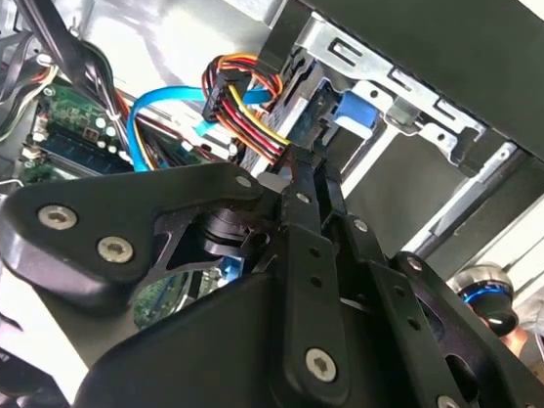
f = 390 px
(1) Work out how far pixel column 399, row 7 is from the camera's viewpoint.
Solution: 4.8 inches
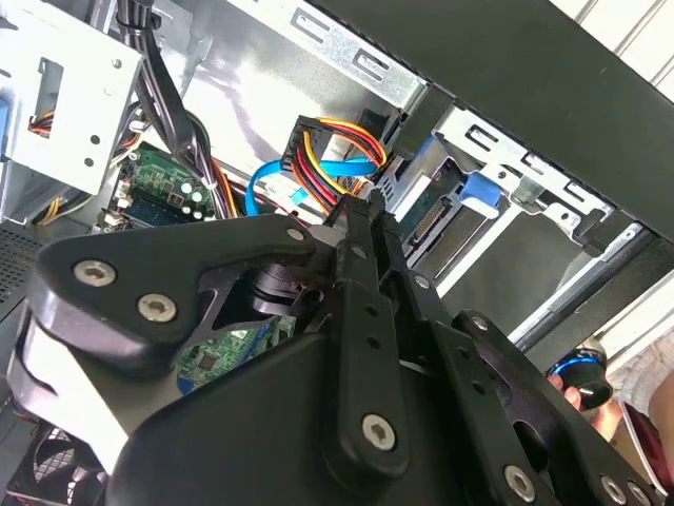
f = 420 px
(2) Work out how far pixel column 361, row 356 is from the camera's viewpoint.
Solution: 3.0 inches
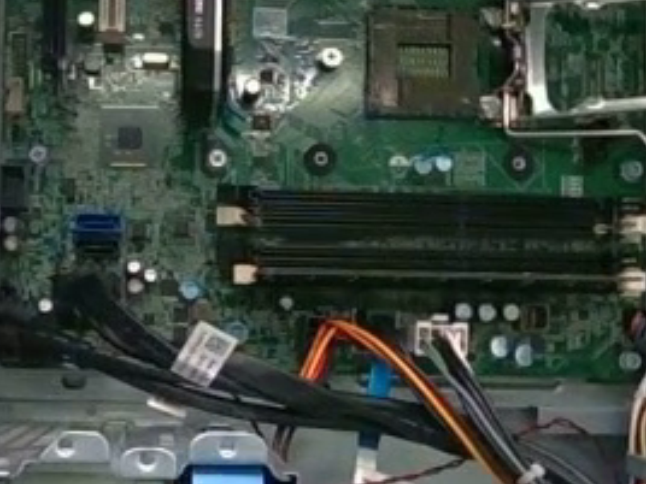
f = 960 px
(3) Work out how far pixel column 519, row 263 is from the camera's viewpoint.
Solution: 14.4 inches
